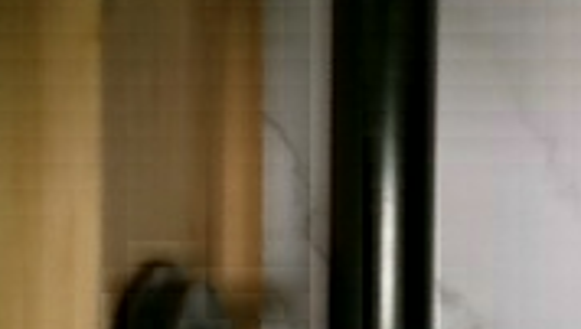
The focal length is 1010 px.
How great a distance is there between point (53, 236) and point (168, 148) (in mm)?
54

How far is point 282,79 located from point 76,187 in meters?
0.13

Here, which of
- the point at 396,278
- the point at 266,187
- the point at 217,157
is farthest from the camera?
the point at 266,187

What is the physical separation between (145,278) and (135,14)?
5.0 cm

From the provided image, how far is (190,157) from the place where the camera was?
229mm

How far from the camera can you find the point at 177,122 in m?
0.22

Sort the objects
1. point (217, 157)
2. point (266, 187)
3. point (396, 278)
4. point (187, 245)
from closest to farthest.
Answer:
1. point (396, 278)
2. point (187, 245)
3. point (217, 157)
4. point (266, 187)

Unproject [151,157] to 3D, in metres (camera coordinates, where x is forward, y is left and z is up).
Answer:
(0.198, 0.027, 0.001)

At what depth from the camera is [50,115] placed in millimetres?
159

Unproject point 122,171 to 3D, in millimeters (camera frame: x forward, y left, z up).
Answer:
(175, 29, -1)

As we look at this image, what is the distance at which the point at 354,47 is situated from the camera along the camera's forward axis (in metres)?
0.19

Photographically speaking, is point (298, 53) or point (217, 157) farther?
point (298, 53)

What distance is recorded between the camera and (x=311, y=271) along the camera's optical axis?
28.4cm

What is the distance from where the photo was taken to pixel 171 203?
0.21 metres

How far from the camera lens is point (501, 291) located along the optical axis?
27.4 centimetres

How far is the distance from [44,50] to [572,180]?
16.2 centimetres

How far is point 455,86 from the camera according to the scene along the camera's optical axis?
27.7cm

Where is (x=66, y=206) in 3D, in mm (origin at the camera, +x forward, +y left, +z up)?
(159, 34, -7)

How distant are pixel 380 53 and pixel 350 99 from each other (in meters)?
0.01

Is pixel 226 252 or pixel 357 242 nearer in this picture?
pixel 357 242

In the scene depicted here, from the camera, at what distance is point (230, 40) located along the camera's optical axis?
0.26m

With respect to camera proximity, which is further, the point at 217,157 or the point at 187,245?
the point at 217,157

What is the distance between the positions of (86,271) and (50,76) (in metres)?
0.03
